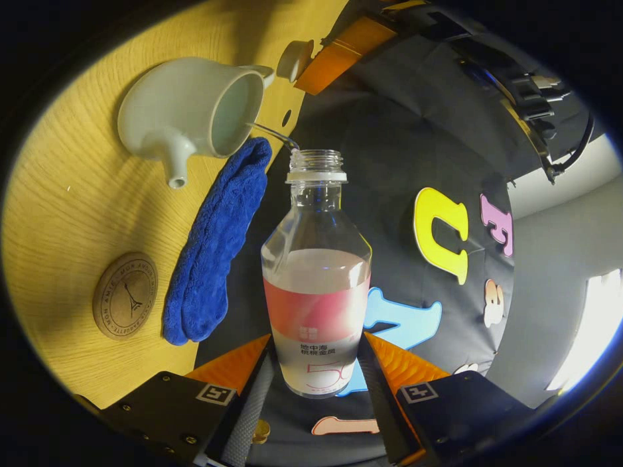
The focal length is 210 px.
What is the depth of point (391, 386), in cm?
7.2
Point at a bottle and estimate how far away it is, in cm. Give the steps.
Pixel: (316, 249)
Endpoints: (263, 272), (370, 274)
Span in pixels = √((370 - 263)² + (274 - 272)²) = 107 px
True span ≈ 5.0 cm
Depth = focal length × true span / span in pixels = 210 × 5.0 / 107 = 9.8 cm
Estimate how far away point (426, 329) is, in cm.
51.3
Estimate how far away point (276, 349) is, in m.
0.119
